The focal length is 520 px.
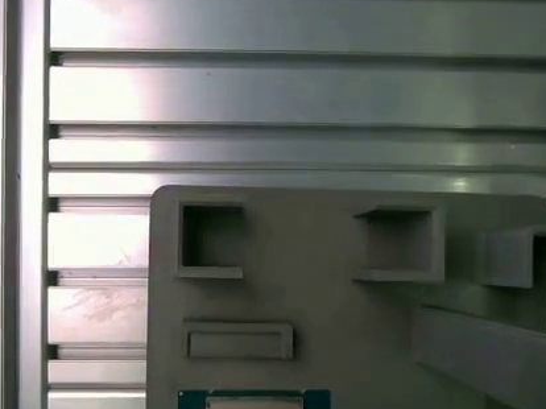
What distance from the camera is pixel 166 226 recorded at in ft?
0.895

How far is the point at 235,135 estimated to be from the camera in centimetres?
28.9

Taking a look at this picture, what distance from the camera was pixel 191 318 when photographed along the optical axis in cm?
27.0

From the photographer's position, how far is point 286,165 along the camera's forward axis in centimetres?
29.1

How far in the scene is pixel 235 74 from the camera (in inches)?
11.47

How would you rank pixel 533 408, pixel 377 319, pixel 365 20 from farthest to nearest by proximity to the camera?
pixel 365 20 → pixel 377 319 → pixel 533 408

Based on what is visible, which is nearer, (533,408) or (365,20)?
(533,408)

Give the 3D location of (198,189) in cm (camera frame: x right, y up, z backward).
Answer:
(-3.9, 0.8, -27.5)

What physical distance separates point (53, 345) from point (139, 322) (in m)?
0.049

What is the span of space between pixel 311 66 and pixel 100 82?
0.379 ft

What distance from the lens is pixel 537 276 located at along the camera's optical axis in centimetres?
27.8

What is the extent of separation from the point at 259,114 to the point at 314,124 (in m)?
0.031

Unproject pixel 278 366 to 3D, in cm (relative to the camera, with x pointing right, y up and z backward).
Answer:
(0.3, -8.5, -27.2)

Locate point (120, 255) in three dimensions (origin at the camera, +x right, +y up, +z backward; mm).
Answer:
(-82, -27, -275)

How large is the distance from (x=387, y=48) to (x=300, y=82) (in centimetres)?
5.2

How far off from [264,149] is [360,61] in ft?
0.237

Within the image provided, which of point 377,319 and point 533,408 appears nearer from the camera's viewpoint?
point 533,408

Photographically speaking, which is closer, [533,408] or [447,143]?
[533,408]

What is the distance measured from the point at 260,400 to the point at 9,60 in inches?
9.08

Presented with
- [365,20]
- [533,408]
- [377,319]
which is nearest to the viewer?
[533,408]

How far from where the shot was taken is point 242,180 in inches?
11.30

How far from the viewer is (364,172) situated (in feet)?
0.970

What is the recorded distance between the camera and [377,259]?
0.284m
